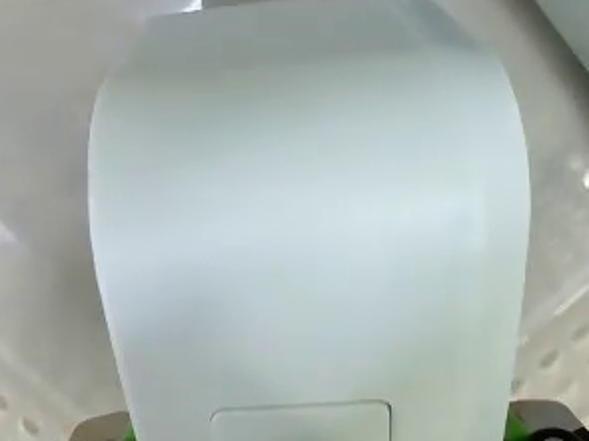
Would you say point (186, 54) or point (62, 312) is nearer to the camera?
point (186, 54)

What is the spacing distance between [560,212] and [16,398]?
0.543ft

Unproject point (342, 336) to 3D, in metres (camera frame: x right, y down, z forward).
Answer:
(0.005, 0.013, 0.080)

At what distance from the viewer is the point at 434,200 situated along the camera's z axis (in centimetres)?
7.5

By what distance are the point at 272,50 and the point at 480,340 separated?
0.141 feet

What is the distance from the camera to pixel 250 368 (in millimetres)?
82

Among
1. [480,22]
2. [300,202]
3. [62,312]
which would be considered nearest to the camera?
[300,202]

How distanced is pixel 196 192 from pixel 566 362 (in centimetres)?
14.4

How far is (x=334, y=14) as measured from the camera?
3.88 inches

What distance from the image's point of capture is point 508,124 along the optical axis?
77 mm

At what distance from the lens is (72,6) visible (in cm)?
16.7

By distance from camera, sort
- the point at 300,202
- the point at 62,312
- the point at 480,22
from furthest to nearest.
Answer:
the point at 62,312
the point at 480,22
the point at 300,202

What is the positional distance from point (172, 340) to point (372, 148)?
3.1 cm

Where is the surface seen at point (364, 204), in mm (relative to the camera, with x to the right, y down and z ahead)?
(7, -2, 75)

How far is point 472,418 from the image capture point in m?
0.087

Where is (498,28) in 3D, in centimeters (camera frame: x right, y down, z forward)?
(5.3, -4.8, 17.5)

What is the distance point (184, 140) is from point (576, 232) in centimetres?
15.2

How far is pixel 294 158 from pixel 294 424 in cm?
3.3

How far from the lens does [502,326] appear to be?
8.3cm

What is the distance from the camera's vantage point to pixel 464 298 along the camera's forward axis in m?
0.079

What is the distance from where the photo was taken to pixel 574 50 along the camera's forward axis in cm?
16.4

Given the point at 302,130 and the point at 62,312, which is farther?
the point at 62,312

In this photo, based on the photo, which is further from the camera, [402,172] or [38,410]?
[38,410]
